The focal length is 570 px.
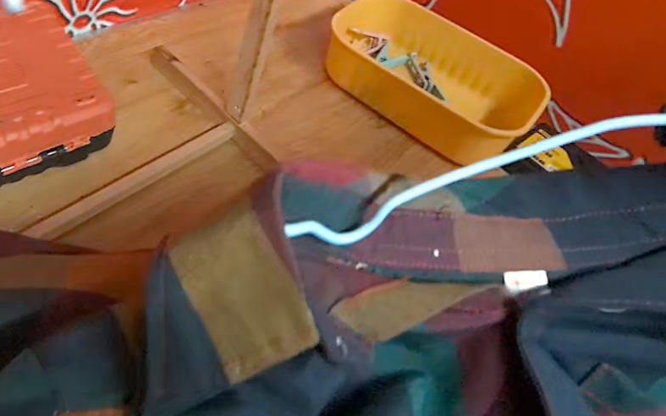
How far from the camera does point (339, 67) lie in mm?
700

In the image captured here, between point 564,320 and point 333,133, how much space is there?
1.398ft

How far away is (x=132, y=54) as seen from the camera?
2.080 ft

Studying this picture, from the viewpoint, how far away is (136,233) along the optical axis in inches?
19.23

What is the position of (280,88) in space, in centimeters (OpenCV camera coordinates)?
(-6.6, -13.7, 68.5)

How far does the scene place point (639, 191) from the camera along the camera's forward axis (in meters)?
0.276

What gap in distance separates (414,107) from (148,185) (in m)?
0.314

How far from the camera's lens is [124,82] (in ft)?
1.965

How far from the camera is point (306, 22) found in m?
0.795

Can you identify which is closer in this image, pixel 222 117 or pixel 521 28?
pixel 222 117

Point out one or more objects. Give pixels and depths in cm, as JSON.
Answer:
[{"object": "yellow bin", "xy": [426, 116], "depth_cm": 67.3}]

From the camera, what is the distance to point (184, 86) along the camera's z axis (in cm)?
61.5

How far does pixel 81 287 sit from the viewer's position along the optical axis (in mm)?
261

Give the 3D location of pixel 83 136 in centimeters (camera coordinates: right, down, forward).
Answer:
(-23.0, -6.0, 48.7)

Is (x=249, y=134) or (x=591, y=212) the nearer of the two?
(x=591, y=212)

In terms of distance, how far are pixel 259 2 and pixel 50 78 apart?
0.210 metres

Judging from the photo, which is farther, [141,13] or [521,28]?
[521,28]

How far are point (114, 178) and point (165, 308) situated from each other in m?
0.358
